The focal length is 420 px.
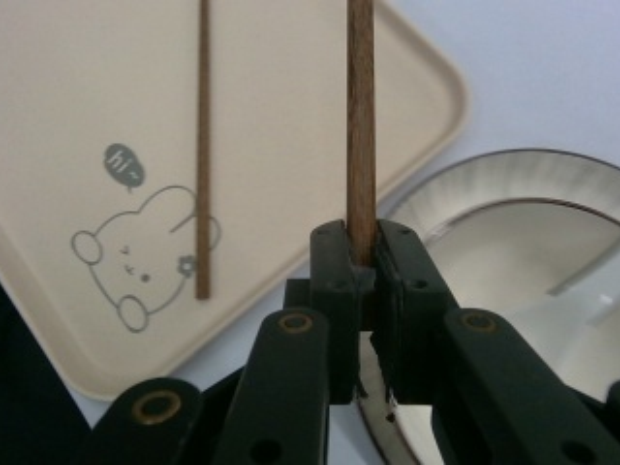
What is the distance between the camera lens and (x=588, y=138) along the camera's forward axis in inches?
9.27

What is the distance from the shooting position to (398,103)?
0.803 feet

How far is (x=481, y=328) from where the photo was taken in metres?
0.069

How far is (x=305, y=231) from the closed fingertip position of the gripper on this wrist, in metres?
0.123

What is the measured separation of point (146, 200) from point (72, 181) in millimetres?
47

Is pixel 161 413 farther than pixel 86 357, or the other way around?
pixel 86 357

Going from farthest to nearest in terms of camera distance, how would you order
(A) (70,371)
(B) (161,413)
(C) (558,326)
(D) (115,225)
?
1. (D) (115,225)
2. (A) (70,371)
3. (C) (558,326)
4. (B) (161,413)

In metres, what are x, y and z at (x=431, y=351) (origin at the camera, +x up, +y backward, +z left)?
(-0.022, -0.077, -0.022)

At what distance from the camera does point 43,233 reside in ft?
0.801

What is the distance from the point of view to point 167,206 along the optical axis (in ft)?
0.794

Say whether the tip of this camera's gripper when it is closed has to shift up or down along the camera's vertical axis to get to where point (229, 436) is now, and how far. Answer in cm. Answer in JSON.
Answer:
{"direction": "down", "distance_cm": 1.7}

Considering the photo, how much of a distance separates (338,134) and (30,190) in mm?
183

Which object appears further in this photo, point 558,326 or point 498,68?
point 498,68

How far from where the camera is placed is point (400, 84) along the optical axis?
0.810 feet

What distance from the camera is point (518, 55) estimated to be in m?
0.250

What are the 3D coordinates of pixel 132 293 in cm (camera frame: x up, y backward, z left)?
(-3.3, -23.3, 9.7)

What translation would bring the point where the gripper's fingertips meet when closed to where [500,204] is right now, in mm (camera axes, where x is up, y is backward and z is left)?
(17, -47, -61)

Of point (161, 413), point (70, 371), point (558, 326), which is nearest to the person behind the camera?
point (161, 413)

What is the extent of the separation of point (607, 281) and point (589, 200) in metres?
0.073

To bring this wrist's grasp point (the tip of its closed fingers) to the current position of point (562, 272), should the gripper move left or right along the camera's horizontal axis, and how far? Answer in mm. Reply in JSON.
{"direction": "right", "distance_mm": 87}

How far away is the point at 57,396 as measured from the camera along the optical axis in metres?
0.269

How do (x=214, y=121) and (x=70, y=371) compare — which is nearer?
(x=70, y=371)

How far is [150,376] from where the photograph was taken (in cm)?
22.3

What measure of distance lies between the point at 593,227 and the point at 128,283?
223 mm

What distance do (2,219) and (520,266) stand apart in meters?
0.278

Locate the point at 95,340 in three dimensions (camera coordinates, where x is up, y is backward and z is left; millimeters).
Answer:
(-58, -230, 115)

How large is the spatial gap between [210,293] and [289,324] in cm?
16.5
